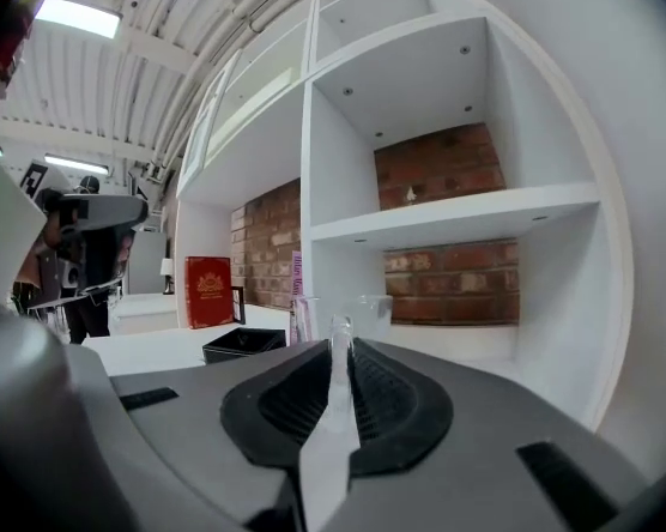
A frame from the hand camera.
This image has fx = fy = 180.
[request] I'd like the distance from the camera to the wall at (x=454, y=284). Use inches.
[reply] Approximately 14.5 inches
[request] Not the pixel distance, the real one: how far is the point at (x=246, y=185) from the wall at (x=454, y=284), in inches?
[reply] Approximately 27.4 inches
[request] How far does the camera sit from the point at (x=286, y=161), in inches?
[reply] Approximately 17.4 inches
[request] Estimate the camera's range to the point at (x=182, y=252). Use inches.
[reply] Approximately 23.9 inches
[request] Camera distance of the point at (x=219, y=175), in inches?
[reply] Approximately 18.5 inches
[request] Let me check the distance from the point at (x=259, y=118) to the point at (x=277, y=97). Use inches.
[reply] Approximately 2.4 inches
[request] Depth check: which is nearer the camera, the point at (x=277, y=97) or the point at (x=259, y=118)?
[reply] The point at (x=277, y=97)
